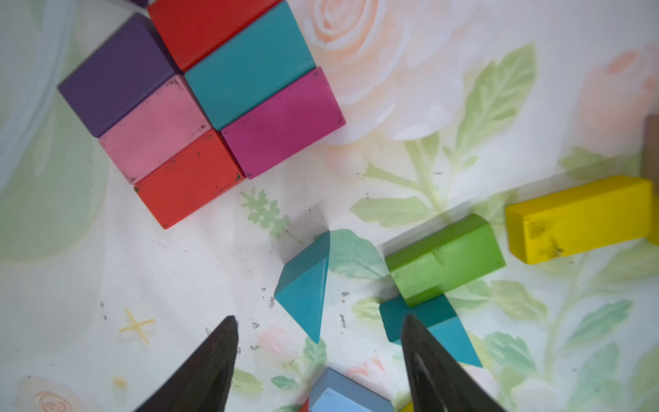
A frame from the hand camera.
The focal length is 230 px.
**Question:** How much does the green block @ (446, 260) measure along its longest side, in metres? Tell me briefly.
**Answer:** Roughly 0.060 metres.

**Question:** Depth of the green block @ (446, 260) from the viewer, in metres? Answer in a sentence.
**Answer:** It's about 0.133 metres away.

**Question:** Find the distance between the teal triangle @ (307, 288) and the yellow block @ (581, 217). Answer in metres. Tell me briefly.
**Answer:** Approximately 0.149 metres.

